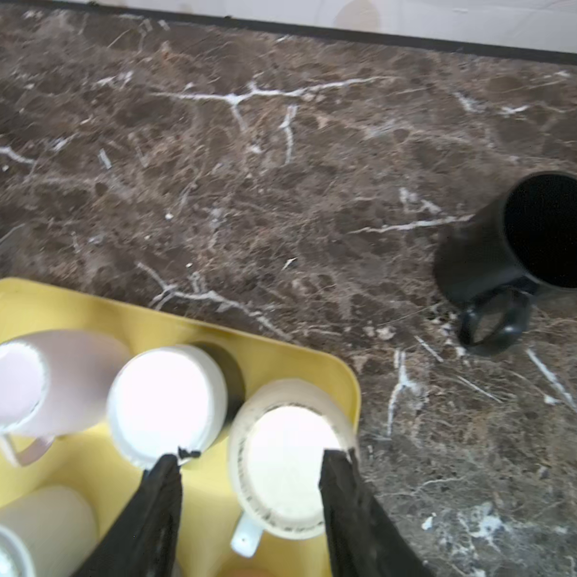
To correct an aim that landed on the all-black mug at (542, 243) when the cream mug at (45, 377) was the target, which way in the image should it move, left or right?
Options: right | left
left
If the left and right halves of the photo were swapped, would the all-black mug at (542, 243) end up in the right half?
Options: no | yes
no
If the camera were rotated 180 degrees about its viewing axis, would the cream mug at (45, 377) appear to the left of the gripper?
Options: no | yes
no
